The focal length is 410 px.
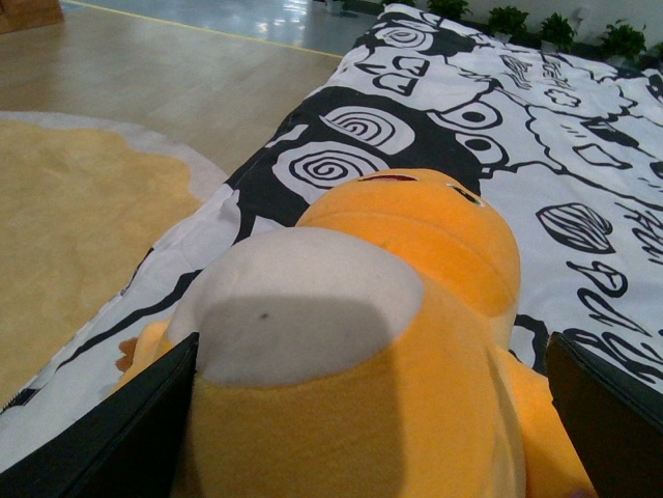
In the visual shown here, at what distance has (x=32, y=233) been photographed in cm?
99.2

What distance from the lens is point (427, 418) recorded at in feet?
0.275

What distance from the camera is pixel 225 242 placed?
11.87 inches

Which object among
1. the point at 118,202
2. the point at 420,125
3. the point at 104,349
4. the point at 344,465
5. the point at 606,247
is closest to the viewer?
the point at 344,465

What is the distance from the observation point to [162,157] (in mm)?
1347

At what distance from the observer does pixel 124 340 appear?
0.223 meters

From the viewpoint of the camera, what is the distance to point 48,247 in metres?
0.967

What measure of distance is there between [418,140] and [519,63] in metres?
0.526

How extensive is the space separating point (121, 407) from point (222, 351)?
0.021 meters

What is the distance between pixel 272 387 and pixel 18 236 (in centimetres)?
117.0

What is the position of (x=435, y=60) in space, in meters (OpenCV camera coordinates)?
(0.196, -0.363, 0.771)

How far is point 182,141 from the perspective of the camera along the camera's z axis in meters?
1.482

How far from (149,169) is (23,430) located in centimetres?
122.1

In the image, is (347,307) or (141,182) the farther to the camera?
(141,182)

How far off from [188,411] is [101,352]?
0.163m

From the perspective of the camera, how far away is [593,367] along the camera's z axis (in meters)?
0.087

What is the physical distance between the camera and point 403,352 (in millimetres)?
86

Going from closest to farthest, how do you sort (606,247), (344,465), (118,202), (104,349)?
(344,465)
(104,349)
(606,247)
(118,202)

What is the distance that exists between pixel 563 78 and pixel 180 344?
968mm

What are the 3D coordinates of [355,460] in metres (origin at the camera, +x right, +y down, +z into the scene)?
(0.005, 0.038, 0.076)

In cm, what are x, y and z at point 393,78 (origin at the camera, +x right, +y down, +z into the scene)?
(10.0, -28.4, 66.5)

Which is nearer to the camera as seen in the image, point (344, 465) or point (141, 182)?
point (344, 465)

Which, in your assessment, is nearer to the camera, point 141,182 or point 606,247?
point 606,247
